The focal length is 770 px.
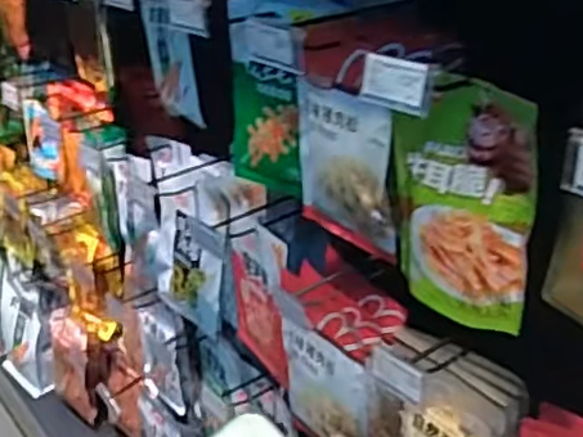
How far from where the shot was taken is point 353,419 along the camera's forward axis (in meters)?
0.969

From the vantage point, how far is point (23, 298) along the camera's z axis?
2108mm

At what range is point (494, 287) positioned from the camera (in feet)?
2.513

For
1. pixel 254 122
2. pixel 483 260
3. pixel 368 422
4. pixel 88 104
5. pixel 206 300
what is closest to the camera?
pixel 483 260

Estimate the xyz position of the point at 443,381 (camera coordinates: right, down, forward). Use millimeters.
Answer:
(173, 185, 881)

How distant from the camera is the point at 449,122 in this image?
0.756m

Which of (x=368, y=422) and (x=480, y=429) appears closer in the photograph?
(x=480, y=429)

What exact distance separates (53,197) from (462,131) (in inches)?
54.90

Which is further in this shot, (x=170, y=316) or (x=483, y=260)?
(x=170, y=316)

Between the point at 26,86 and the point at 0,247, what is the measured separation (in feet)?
2.042

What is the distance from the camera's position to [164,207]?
4.202 feet

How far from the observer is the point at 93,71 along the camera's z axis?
1.619 meters

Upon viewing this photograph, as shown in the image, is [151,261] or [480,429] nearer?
[480,429]

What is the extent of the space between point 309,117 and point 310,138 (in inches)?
0.96

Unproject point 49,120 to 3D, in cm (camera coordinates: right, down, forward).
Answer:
(-53.6, -21.8, 168.9)

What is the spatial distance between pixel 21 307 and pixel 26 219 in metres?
0.355

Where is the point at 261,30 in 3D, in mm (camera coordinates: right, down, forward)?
(-30, -193, 785)

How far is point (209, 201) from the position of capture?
1.190m

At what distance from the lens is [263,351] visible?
3.905 ft

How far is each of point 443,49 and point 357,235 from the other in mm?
234

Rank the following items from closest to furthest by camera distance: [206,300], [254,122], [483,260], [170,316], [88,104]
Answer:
[483,260], [254,122], [206,300], [170,316], [88,104]

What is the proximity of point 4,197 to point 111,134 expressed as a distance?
71.8cm

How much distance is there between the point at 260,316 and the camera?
115.2 centimetres
